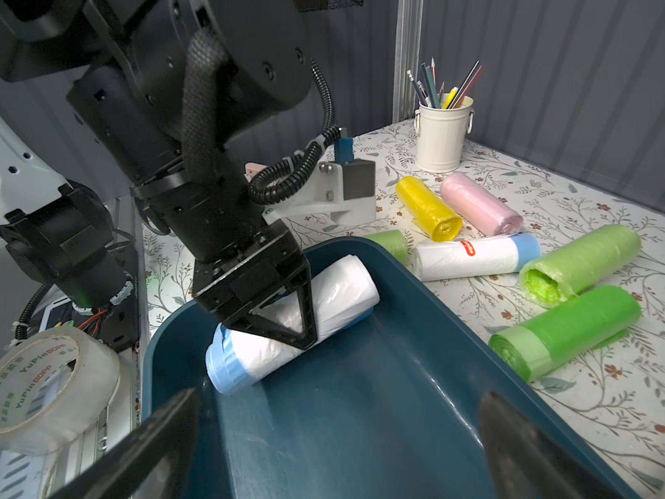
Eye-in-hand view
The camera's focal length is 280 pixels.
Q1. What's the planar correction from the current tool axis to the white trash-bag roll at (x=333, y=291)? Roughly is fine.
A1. Left: 0.01m, down: 0.04m.

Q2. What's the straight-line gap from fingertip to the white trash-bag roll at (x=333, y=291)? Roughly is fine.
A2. Around 0.14m.

